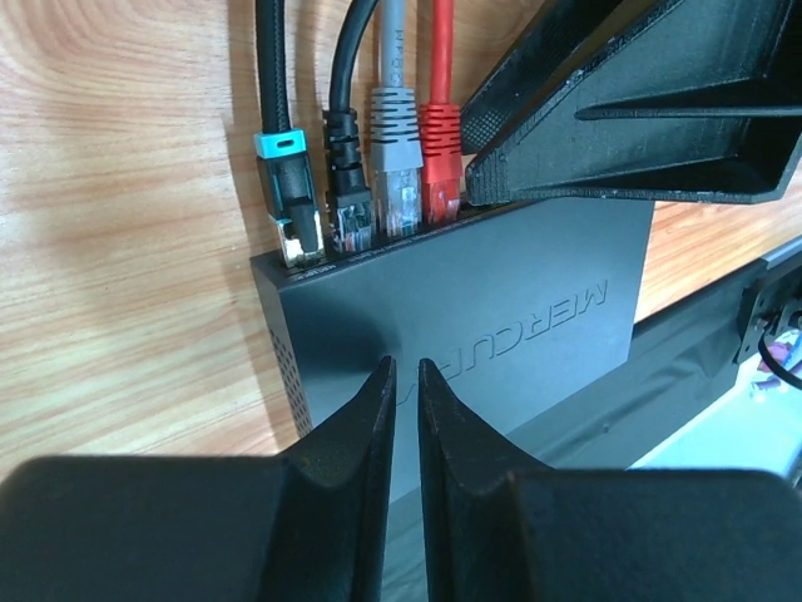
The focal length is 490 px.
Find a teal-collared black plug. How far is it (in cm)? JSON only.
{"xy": [282, 157], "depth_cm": 11.8}
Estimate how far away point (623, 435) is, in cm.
31.9
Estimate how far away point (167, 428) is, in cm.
14.6
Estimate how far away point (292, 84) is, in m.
0.128
